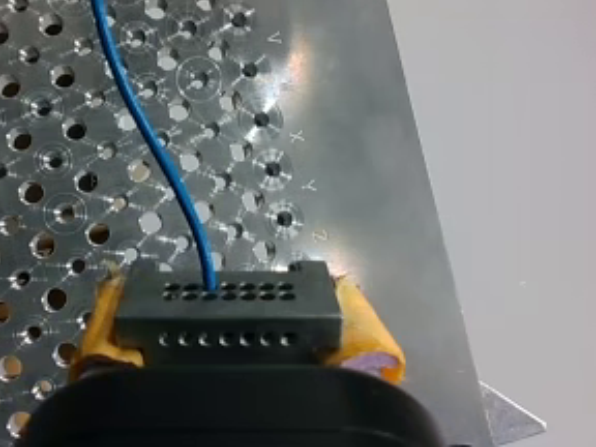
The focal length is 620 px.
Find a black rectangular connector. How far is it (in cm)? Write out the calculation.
Location: (265, 321)
Endpoints: (116, 314), (338, 312)
Span in the image = √((338 - 116)² + (314 - 312)²) = 222 px
Physical span ≈ 3.8 cm
Distance = focal length × physical span / span in the image = 620 × 3.8 / 222 = 10.6 cm
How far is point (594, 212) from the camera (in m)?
0.268
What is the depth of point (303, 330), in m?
0.107
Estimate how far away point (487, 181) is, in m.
0.261
